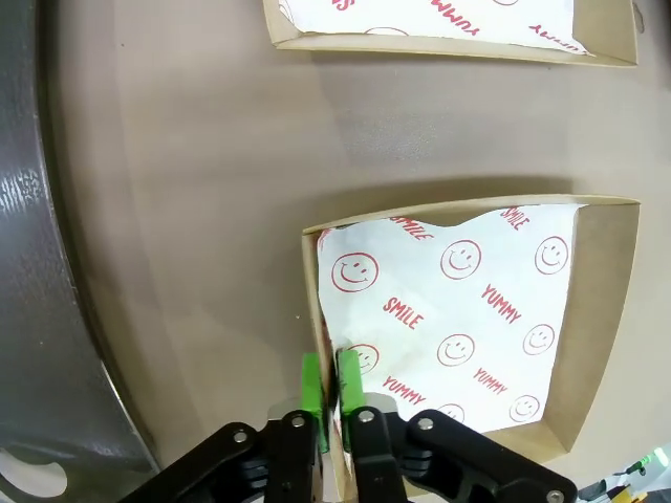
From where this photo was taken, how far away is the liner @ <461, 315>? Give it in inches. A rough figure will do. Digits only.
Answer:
6
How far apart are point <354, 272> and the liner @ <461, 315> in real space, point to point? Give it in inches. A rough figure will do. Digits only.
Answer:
2
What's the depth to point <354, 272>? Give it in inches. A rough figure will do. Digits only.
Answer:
6
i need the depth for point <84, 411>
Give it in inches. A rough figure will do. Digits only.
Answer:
7
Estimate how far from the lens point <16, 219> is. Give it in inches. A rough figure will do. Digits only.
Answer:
5
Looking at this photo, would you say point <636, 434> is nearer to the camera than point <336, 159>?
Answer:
no
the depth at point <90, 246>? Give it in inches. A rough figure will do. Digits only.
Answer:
5
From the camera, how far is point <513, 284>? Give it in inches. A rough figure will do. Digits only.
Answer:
6
